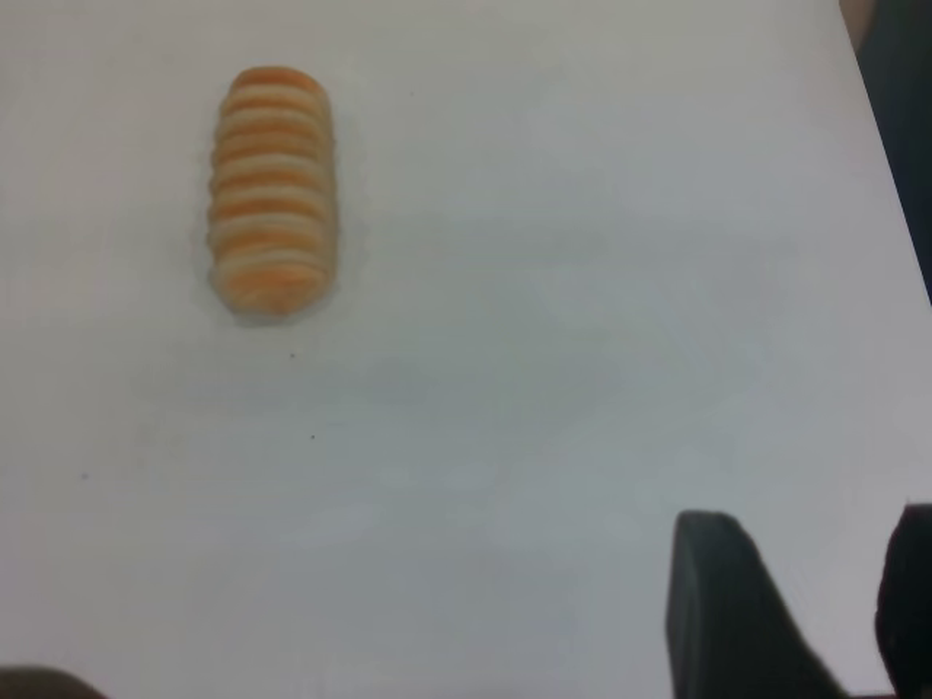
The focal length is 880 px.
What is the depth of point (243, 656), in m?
0.388
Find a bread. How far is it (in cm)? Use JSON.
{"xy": [273, 191], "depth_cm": 44.3}
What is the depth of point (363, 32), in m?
0.546
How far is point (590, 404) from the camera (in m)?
0.450
